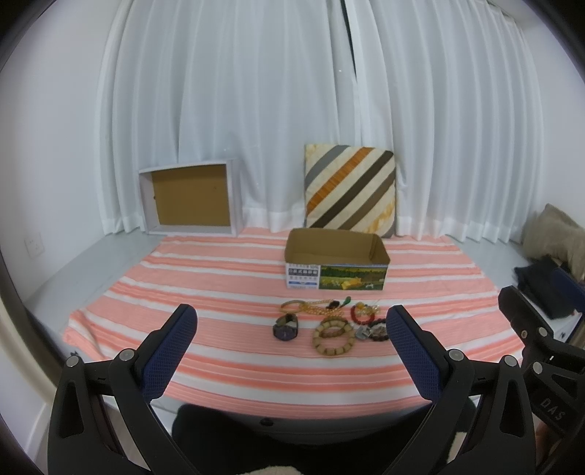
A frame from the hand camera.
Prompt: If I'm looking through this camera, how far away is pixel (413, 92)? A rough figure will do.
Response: ~67 cm

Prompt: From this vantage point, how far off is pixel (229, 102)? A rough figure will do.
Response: ~77 cm

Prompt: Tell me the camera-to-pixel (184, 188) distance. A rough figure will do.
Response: ~93 cm

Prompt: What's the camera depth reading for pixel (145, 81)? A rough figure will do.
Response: ~67 cm

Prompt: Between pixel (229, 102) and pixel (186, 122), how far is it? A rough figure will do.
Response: ~20 cm

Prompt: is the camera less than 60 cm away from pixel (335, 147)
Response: no

